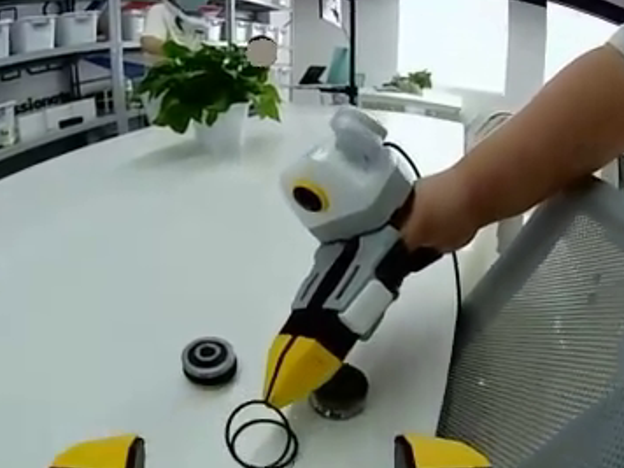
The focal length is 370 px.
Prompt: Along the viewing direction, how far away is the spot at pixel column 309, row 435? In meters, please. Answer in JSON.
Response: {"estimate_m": 0.224}

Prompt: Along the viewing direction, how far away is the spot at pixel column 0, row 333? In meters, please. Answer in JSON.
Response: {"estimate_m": 0.276}

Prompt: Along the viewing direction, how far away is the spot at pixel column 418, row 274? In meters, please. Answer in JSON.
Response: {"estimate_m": 0.423}

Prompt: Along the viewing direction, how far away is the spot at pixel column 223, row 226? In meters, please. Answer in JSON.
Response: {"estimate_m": 0.514}

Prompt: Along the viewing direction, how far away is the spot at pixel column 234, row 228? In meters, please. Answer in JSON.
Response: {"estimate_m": 0.511}

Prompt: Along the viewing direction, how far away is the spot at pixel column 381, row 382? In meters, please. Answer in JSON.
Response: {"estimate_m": 0.271}

